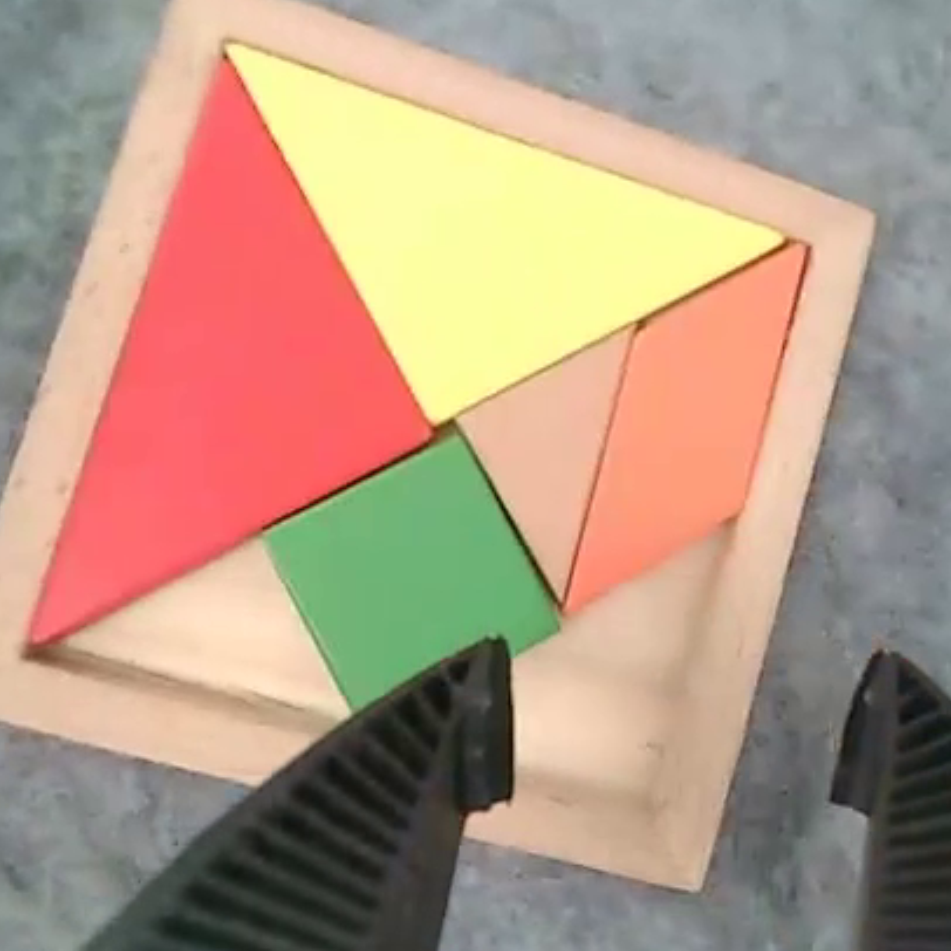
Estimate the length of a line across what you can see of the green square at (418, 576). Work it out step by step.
Physical span ≈ 3.7 cm
Edges: (311, 637), (511, 525)
Apparent span = √((511 - 311)² + (637 - 525)²) = 229 px
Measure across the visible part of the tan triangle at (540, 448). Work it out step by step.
Physical span ≈ 2.4 cm
Edges: (461, 428), (597, 463)
Apparent span = √((597 - 461)² + (463 - 428)²) = 140 px
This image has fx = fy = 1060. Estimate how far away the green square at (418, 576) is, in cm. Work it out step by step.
Depth = focal length · physical span / apparent span = 1060 · 3.7 / 229 = 17.1 cm
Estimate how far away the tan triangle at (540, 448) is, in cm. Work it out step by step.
Depth = focal length · physical span / apparent span = 1060 · 2.4 / 140 = 18.2 cm
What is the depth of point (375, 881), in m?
0.092
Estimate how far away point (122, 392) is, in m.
0.174
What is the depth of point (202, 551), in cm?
17.2
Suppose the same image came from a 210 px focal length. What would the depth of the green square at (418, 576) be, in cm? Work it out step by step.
Depth = focal length · physical span / apparent span = 210 · 3.7 / 229 = 3.4 cm
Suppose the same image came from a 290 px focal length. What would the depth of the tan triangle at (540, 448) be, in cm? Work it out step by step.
Depth = focal length · physical span / apparent span = 290 · 2.4 / 140 = 5.0 cm
